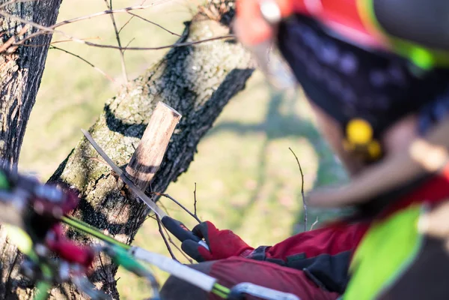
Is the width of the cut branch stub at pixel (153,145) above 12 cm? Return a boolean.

False

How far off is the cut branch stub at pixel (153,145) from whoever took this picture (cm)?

Approximately 189.7 cm

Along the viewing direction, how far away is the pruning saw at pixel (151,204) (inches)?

Approximately 74.3 in

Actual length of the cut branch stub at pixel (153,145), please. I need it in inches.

Approximately 8.6 in

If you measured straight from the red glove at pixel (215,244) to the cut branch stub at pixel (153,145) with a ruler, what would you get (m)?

Approximately 0.314 m

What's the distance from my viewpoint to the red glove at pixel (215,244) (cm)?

Approximately 176.3 cm

